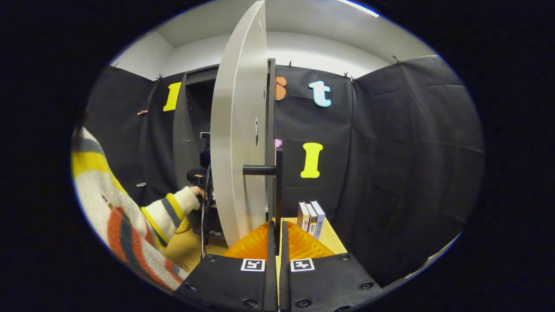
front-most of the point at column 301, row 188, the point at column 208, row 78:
The point at column 208, row 78
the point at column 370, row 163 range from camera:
31 in
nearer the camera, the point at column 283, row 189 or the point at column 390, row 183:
The point at column 390, row 183
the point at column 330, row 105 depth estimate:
35 in
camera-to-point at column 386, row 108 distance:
24 in
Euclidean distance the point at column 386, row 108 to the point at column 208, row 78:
38 in
